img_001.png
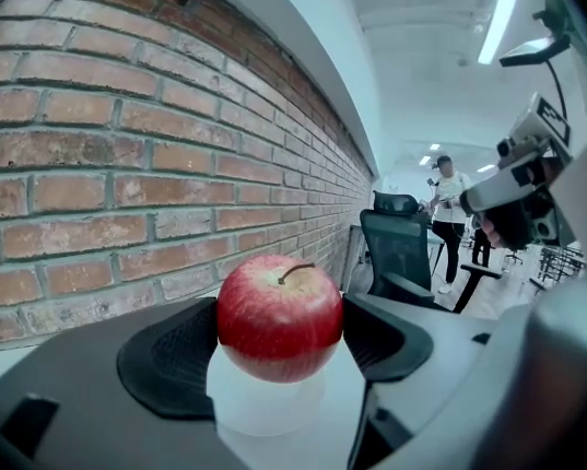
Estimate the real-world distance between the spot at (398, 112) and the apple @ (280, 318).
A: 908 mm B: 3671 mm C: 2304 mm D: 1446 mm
B: 3671 mm
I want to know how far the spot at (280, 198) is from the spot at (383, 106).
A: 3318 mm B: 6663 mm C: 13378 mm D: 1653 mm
A: 3318 mm
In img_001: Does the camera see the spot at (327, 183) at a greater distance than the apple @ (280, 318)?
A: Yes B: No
A: Yes
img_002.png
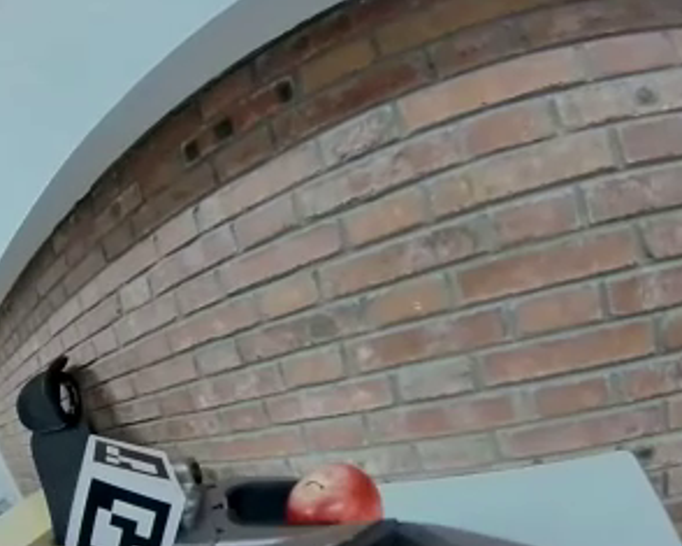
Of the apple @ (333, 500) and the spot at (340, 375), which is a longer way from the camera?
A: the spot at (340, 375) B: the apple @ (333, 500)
A: the spot at (340, 375)
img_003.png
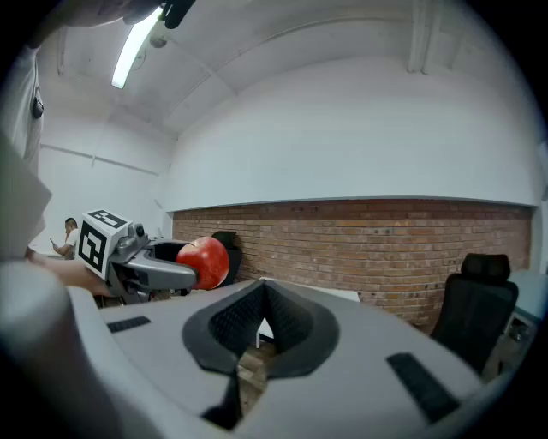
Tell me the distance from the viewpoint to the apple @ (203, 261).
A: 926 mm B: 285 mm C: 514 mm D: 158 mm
D: 158 mm
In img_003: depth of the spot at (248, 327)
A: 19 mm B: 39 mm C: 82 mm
C: 82 mm
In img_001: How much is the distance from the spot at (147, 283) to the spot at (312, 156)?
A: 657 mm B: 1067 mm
A: 657 mm
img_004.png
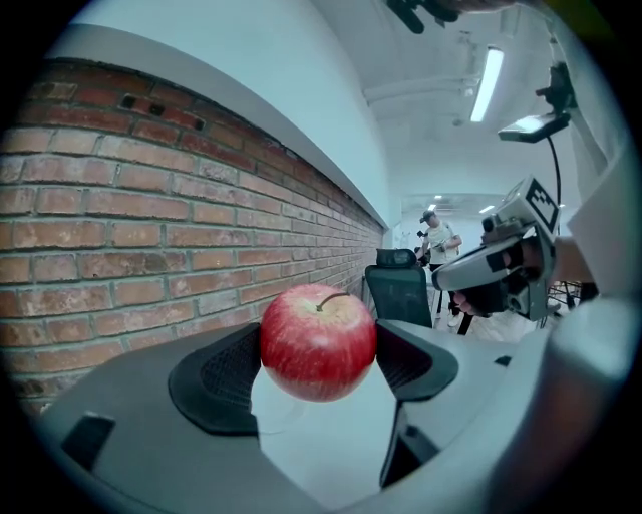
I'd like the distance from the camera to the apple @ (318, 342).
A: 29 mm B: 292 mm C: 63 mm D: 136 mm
C: 63 mm
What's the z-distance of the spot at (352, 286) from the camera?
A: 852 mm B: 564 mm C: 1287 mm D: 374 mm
C: 1287 mm
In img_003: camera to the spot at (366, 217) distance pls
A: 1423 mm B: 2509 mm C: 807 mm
C: 807 mm
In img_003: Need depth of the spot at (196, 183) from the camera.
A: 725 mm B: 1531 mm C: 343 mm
B: 1531 mm
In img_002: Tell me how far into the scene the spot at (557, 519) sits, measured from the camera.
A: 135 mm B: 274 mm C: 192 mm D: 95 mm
B: 274 mm
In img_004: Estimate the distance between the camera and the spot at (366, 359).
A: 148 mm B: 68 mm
B: 68 mm
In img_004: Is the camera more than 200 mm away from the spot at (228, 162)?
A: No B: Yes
B: Yes
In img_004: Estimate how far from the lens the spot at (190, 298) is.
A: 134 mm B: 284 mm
B: 284 mm
